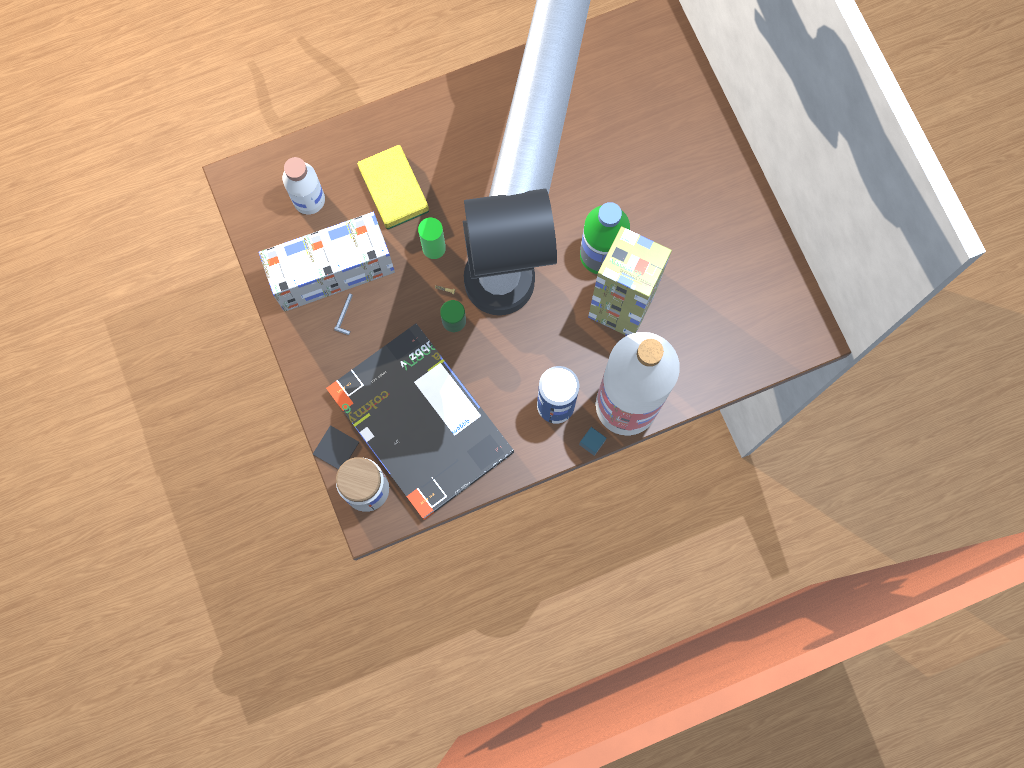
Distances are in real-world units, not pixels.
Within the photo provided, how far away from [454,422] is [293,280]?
0.966 feet

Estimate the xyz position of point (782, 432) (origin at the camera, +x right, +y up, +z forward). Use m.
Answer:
(0.578, -0.104, 2.627)

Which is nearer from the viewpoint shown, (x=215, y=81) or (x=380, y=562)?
(x=380, y=562)

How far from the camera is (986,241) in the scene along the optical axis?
2720mm

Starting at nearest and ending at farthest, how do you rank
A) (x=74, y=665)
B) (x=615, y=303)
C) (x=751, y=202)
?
(x=615, y=303) < (x=751, y=202) < (x=74, y=665)

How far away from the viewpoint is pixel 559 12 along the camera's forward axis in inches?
52.92

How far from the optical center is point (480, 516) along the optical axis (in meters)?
2.59

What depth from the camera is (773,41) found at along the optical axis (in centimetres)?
158.8

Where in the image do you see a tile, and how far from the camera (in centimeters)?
(335, 447), 171.9 centimeters

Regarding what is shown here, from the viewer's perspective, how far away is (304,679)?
99.04 inches

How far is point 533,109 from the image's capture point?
128.1 centimetres

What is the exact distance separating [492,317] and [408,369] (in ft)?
0.48

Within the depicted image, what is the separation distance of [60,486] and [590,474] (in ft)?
3.68

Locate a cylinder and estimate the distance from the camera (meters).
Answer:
(432,238), 1.705 meters

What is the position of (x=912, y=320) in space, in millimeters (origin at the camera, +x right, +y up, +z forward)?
(873, 138, 2680)

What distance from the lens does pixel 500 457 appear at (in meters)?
1.69

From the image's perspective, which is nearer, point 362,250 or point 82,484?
point 362,250

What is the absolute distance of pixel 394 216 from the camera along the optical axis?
69.66 inches

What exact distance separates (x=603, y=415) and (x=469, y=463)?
7.69 inches
